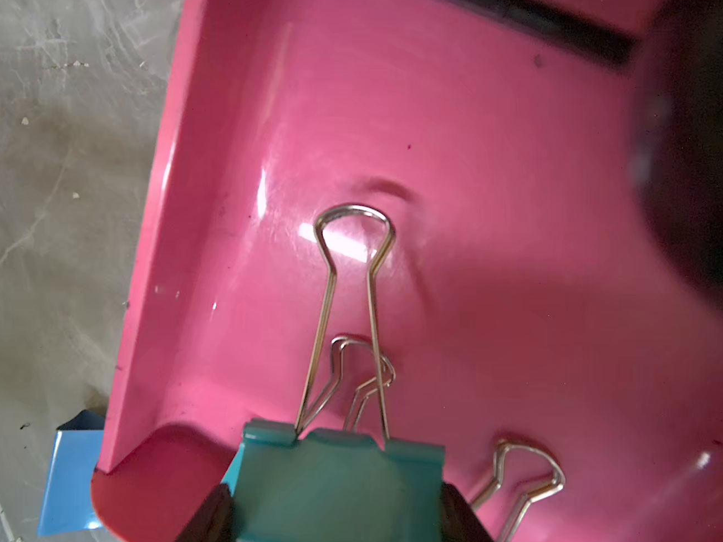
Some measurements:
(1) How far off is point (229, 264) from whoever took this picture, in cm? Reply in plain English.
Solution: It's 12.3 centimeters away.
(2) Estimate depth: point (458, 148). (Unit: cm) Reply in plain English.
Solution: Roughly 10.0 centimeters.
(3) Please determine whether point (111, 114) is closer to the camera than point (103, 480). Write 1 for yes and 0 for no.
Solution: 0
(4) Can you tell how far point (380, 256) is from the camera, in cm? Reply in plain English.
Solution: It's roughly 11.2 centimeters from the lens.
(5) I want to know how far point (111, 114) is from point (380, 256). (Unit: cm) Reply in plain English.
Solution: Just about 16.9 centimeters.
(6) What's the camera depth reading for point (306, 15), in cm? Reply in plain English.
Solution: Around 9.7 centimeters.
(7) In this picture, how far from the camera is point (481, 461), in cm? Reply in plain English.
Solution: Around 12.3 centimeters.
